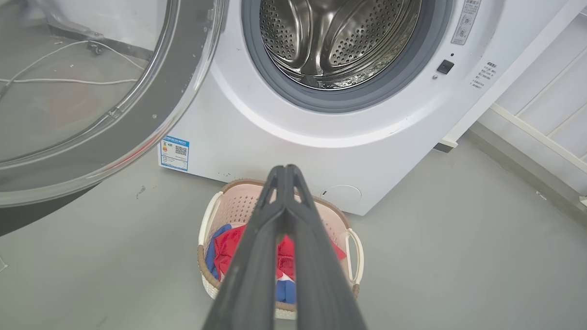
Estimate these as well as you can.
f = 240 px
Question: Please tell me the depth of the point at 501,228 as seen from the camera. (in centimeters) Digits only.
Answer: 99.3

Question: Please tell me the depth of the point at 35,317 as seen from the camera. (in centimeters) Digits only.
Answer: 36.5

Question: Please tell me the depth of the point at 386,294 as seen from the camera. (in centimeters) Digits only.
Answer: 62.4

